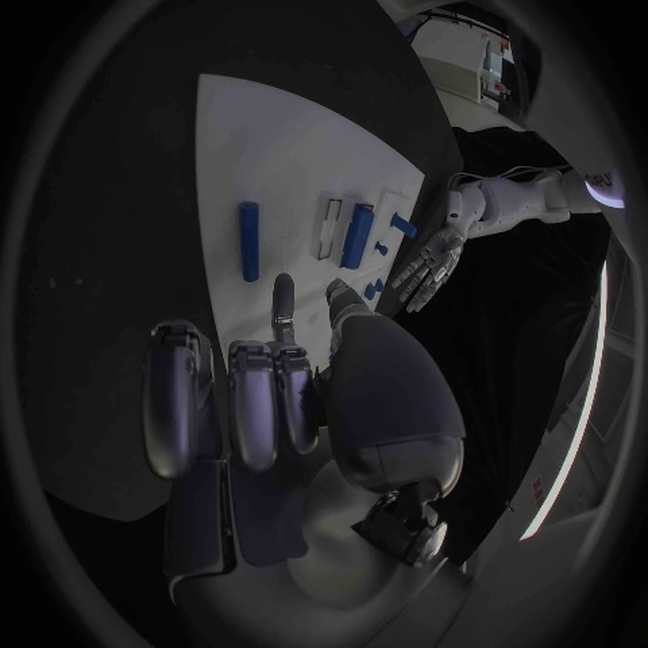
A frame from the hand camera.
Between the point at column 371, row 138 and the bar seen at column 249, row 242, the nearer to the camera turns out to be the bar seen at column 249, row 242.
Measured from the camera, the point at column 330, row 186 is 16 cm away.
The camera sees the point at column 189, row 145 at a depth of 7 cm.
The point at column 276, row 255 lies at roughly 17 cm from the camera.
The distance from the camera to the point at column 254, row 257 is 13 cm.
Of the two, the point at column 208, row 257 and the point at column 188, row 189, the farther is the point at column 208, row 257.
